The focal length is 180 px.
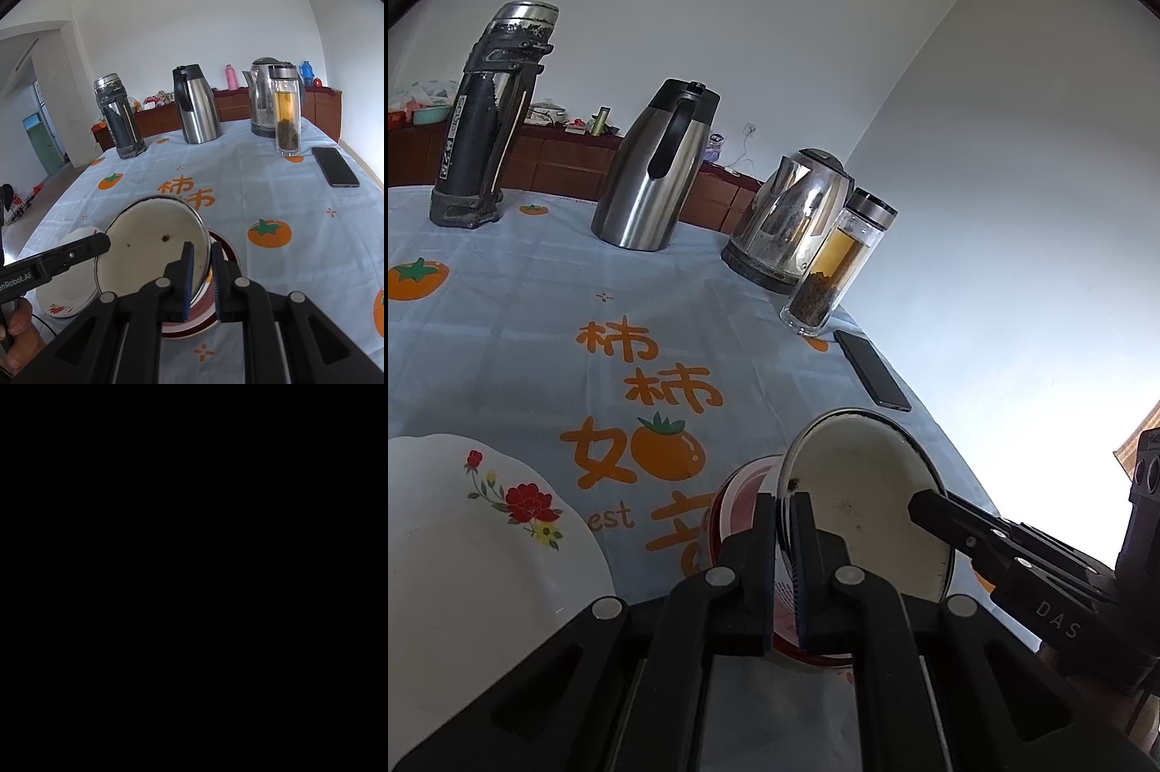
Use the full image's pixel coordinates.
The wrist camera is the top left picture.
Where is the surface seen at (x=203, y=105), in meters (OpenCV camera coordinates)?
(0.033, -0.262, 0.504)

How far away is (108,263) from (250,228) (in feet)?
0.644

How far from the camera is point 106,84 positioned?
494 millimetres

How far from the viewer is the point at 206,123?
537 millimetres

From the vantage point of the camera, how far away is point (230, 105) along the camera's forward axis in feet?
6.442

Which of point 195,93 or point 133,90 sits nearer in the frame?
point 195,93

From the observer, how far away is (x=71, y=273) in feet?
0.801

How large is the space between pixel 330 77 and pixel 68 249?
9.507 feet

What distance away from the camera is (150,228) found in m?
0.158

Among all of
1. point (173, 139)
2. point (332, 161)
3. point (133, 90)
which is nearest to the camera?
point (332, 161)

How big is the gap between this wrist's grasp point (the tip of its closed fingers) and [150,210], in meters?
0.060

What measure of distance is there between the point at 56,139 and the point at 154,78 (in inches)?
191.23

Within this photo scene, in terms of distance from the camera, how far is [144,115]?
7.314 feet

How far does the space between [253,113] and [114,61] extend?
282.5cm

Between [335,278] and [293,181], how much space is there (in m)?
0.206

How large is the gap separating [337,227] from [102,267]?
0.300 metres

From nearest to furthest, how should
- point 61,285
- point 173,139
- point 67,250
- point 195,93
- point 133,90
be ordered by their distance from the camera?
1. point 67,250
2. point 61,285
3. point 195,93
4. point 173,139
5. point 133,90

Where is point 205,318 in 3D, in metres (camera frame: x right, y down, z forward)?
(0.010, 0.098, 0.116)

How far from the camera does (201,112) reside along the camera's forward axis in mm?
514

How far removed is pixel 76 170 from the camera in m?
3.691

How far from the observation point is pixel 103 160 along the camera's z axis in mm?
749

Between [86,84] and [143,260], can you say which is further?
[86,84]

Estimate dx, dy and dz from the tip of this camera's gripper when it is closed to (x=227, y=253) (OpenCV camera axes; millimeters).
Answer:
(27, 15, 37)

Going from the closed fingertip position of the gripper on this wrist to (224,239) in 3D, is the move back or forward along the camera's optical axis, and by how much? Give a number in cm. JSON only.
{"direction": "forward", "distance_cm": 5.1}

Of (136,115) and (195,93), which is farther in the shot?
(136,115)

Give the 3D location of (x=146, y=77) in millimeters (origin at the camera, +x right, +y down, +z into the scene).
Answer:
(-698, -1728, 2266)

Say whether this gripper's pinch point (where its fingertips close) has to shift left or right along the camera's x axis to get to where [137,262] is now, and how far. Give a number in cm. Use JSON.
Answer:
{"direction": "left", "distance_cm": 5.4}
